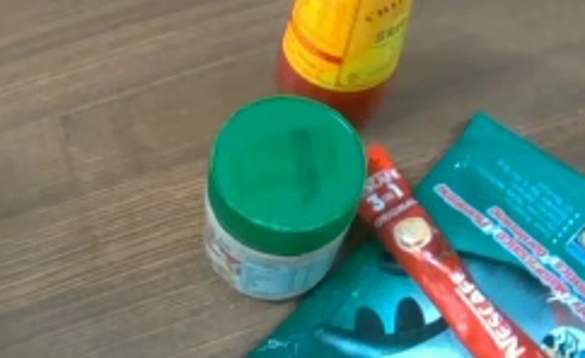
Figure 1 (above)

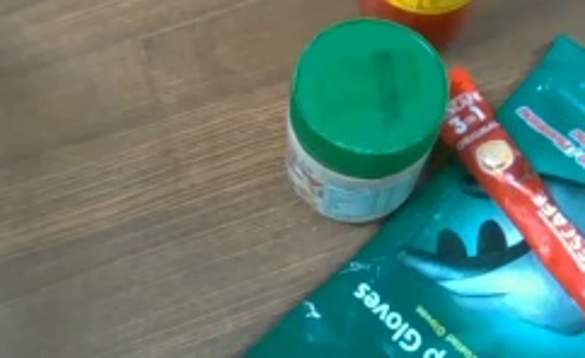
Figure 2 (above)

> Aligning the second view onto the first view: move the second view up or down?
Down.
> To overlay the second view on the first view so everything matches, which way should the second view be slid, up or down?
Down.
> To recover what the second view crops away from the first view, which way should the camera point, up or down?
Up.
